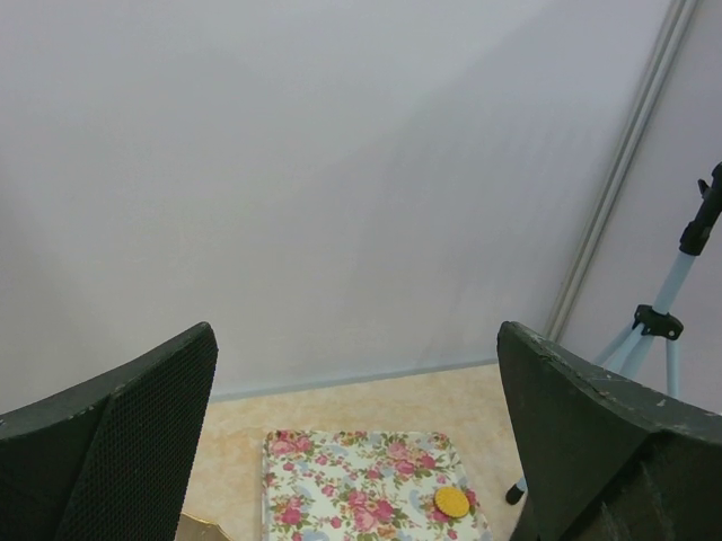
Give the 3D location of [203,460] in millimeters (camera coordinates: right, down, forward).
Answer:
(-219, 265, 673)

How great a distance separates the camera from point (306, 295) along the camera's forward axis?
80.0cm

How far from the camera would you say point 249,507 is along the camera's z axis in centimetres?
62.1

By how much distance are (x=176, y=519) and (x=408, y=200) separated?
71.1 centimetres

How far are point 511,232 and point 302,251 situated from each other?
41.2 cm

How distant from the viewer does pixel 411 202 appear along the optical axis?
79.9 cm

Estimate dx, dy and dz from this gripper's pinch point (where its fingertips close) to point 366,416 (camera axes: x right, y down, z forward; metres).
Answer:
(0.010, 0.224, 0.663)

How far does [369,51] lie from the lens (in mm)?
658

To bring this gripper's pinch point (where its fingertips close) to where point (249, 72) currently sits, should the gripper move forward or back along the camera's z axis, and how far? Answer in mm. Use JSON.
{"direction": "forward", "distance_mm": 459}

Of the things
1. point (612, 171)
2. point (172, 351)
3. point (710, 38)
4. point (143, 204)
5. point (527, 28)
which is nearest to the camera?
point (172, 351)

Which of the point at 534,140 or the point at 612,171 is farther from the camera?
the point at 612,171

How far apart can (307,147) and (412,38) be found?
208 mm

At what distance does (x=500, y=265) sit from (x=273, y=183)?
0.49 m

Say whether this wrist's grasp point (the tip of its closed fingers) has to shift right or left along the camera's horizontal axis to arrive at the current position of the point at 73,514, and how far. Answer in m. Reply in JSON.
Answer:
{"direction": "left", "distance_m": 0.043}

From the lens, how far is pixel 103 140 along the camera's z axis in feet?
1.89

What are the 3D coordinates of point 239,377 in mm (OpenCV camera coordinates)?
(-204, 179, 816)

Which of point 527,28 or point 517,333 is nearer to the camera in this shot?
point 517,333

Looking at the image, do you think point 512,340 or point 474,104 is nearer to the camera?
point 512,340

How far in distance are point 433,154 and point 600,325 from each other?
0.53 meters

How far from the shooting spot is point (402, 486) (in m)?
0.69

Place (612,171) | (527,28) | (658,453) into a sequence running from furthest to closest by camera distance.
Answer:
(612,171)
(527,28)
(658,453)

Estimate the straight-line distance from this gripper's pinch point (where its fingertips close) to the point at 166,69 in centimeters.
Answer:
54.3

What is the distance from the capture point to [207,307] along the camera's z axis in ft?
2.41

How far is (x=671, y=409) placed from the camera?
0.08 meters

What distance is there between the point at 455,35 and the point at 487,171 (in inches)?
9.15

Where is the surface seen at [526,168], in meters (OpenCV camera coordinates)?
(0.293, -0.181, 0.865)

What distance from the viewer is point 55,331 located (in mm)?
658
